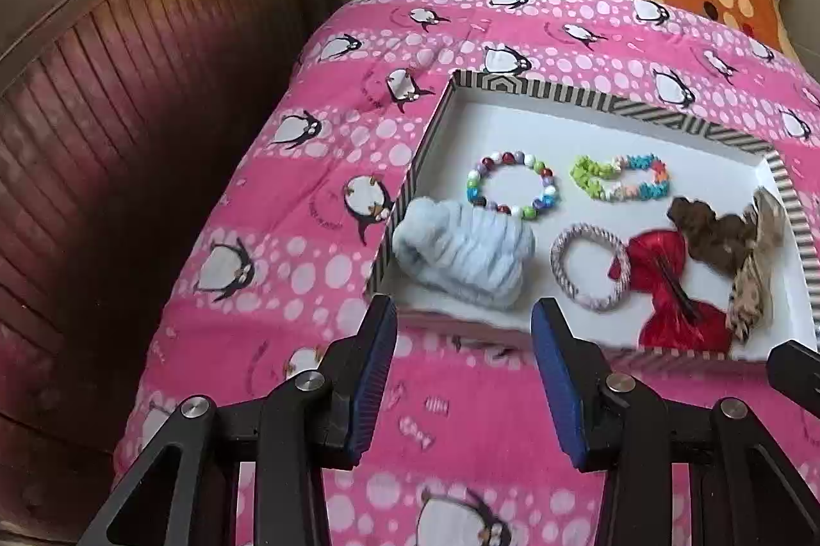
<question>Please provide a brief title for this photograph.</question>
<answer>Accessories in a Shallow Box</answer>
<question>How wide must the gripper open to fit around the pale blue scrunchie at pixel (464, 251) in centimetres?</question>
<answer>Roughly 7.9 cm.</answer>
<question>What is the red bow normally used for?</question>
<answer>It is normally worn as a decorative accessory in the hair.</answer>
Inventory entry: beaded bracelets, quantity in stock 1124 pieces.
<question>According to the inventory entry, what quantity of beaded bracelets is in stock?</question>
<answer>1124 pieces</answer>
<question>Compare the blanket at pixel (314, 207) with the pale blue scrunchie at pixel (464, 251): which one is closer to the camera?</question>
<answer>The pale blue scrunchie.</answer>
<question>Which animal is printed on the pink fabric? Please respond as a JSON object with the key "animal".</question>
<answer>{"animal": "penguin"}</answer>
